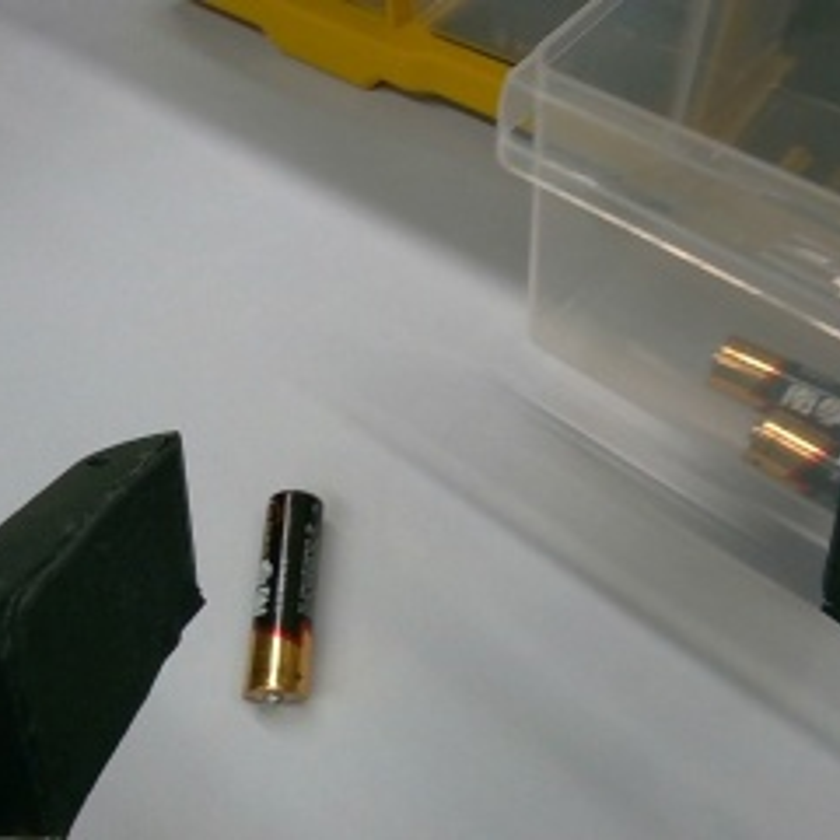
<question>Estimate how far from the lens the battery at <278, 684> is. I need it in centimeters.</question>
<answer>16.8 centimeters.</answer>
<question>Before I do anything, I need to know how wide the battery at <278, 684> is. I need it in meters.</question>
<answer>0.013 meters.</answer>
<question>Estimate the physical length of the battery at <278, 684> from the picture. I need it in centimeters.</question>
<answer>5.1 centimeters.</answer>
